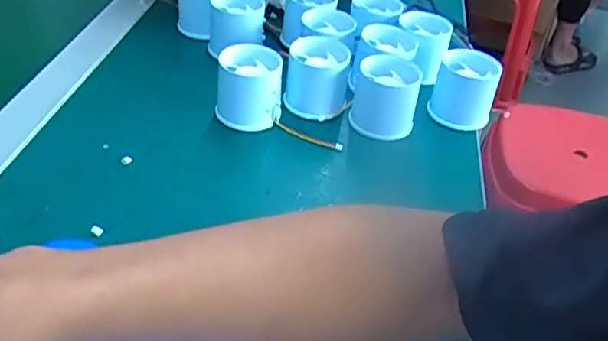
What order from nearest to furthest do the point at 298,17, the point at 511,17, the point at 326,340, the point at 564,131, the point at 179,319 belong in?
1. the point at 179,319
2. the point at 326,340
3. the point at 298,17
4. the point at 564,131
5. the point at 511,17

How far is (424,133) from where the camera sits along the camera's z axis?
1.718 ft

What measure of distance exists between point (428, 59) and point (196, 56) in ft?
0.732

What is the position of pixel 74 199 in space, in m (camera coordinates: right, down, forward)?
(-0.159, 0.020, 0.419)

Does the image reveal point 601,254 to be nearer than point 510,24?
Yes

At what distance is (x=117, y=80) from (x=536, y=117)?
729 millimetres

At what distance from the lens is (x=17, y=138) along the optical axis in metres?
0.461

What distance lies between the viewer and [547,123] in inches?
38.59

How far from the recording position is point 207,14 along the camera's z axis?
1.909 feet

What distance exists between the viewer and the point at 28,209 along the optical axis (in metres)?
0.411

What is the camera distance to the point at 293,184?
1.489ft

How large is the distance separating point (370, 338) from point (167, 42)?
16.24 inches

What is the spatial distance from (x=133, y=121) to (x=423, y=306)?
0.299m

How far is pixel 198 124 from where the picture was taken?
0.501m

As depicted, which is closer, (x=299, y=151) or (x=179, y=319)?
(x=179, y=319)

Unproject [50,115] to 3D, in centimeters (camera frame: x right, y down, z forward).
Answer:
(-20.6, -4.4, 49.0)

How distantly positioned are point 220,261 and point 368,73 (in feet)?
0.905

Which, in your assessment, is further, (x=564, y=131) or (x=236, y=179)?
(x=564, y=131)

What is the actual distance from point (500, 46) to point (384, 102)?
6.481 ft

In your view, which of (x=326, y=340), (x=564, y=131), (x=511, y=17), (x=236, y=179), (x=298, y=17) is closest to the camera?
(x=326, y=340)

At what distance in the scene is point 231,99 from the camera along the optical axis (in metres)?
0.490

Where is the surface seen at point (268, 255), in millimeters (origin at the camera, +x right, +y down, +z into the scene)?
(-17, 40, 284)

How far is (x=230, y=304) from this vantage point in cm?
27.3
